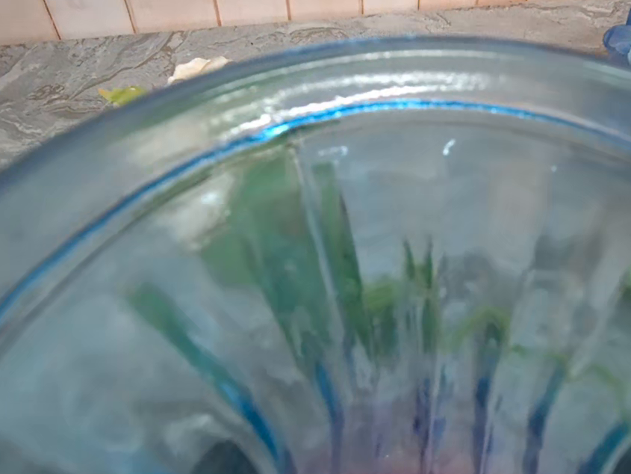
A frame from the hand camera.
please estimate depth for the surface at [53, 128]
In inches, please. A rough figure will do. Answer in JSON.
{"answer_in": 16}
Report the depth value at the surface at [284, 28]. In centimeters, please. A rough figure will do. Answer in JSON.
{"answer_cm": 48}
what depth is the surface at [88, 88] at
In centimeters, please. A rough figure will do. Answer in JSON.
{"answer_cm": 44}
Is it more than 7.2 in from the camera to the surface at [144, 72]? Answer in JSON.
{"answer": true}
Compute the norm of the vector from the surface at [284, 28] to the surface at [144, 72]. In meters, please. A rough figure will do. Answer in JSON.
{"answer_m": 0.13}
